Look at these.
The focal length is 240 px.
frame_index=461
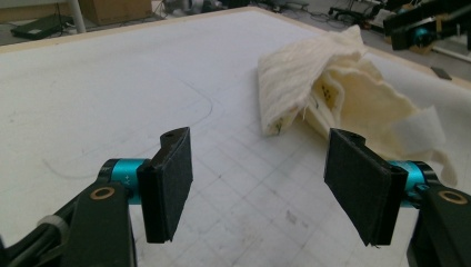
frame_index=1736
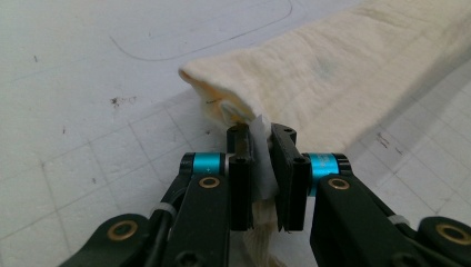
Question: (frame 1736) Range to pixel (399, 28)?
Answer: 0.191 m

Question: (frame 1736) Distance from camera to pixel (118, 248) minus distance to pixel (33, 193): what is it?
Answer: -0.049 m

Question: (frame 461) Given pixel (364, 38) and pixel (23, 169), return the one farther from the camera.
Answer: pixel (364, 38)

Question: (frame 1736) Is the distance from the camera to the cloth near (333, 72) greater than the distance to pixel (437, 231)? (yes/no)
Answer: yes

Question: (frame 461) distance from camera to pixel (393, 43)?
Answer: 0.270 m

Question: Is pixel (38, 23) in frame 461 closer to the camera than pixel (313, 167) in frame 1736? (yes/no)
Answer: no

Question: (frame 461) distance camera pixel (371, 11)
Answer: 3.145 m

